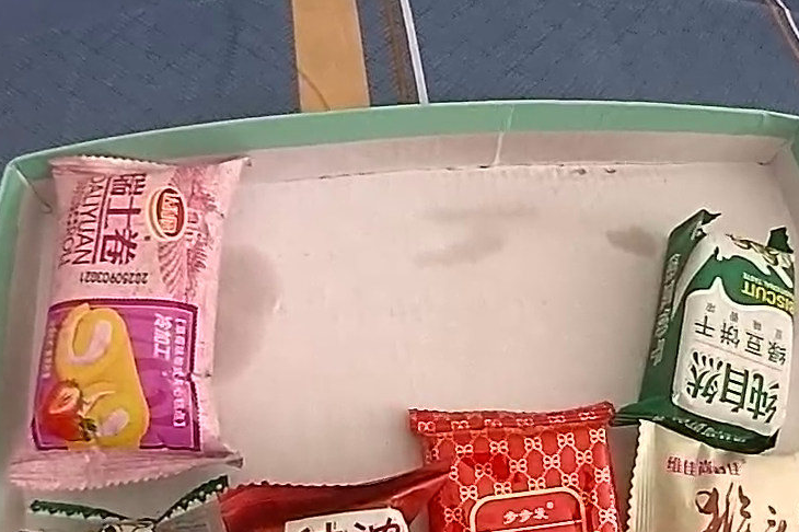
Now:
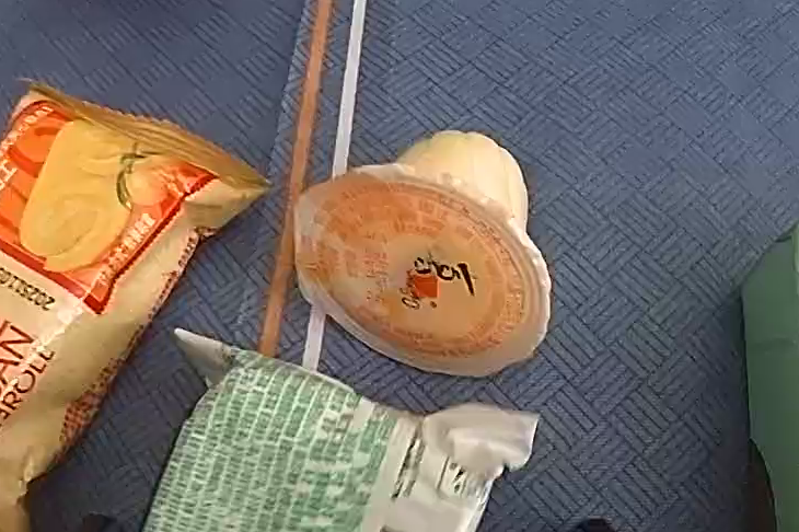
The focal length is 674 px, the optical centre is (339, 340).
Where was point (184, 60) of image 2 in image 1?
out of view
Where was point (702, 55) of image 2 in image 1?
[60, 72]
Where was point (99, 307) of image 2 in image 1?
out of view
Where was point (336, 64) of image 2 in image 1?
out of view
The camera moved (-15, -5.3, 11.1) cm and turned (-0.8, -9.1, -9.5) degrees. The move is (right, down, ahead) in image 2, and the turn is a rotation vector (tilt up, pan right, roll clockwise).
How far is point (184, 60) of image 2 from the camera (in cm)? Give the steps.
Match in image 1: out of view, so can't triangulate
Depth: about 16.7 cm
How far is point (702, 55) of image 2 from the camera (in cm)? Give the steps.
Match in image 1: (60, 72)
Lens distortion: too large to triangulate
Depth: about 14.7 cm
